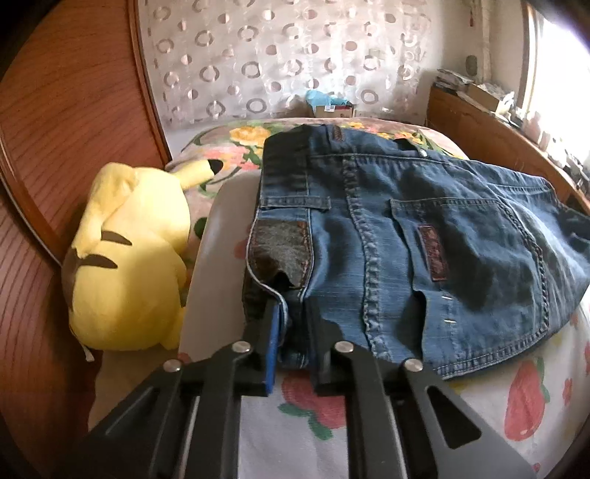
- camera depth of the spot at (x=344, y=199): 18.9cm
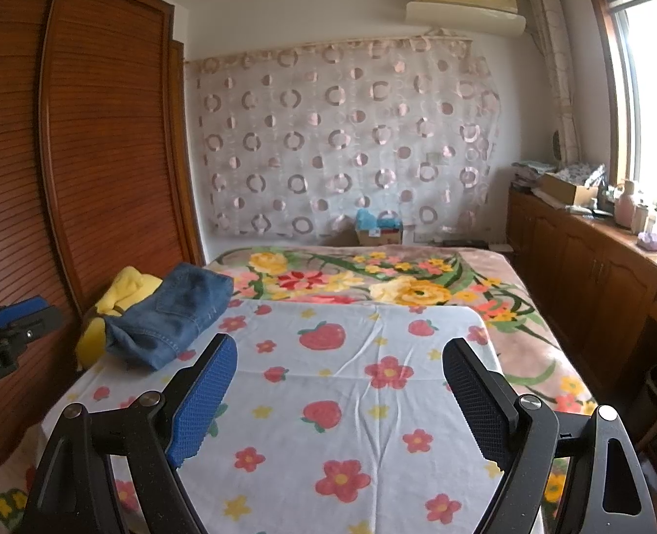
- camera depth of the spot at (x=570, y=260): 122.0cm
